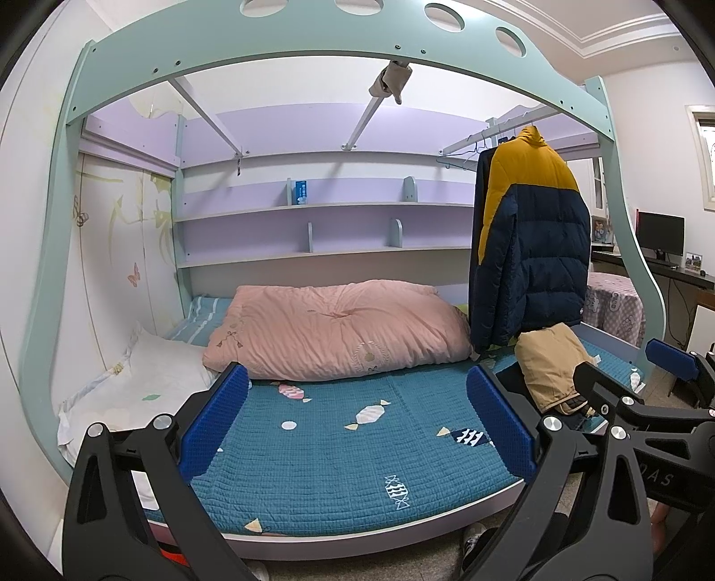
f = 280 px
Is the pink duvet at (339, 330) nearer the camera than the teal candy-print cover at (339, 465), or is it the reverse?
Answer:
the teal candy-print cover
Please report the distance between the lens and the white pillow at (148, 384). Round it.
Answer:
24 inches
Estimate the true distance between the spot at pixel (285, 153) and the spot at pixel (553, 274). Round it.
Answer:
52 inches
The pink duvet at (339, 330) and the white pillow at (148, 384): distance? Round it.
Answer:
26 inches
